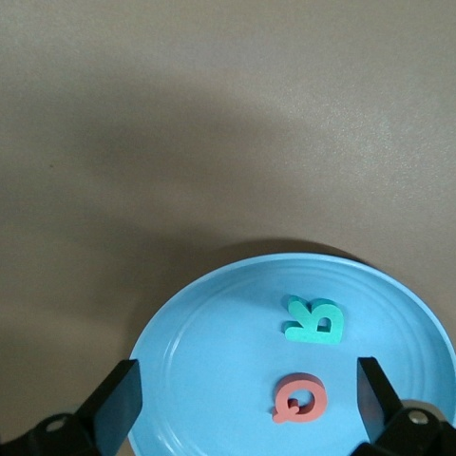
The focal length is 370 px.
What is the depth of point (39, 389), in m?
0.232
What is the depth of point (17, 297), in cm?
21.7
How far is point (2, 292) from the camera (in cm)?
21.6
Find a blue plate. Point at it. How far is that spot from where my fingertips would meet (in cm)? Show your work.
Where the fingertips would meet: pixel (249, 363), depth ~ 16.4 cm
Blue plate: pixel (213, 351), depth ~ 22.3 cm
Forward = object depth - fingertip depth = 22.3 - 16.4 = 5.9 cm
Right of the fingertips ~ -2.6 cm
Down from the fingertips ~ 1.5 cm
Straight-line distance = sqrt(forward**2 + right**2 + down**2) = sqrt(5.9**2 + (-2.6)**2 + 1.5**2) = 6.6 cm
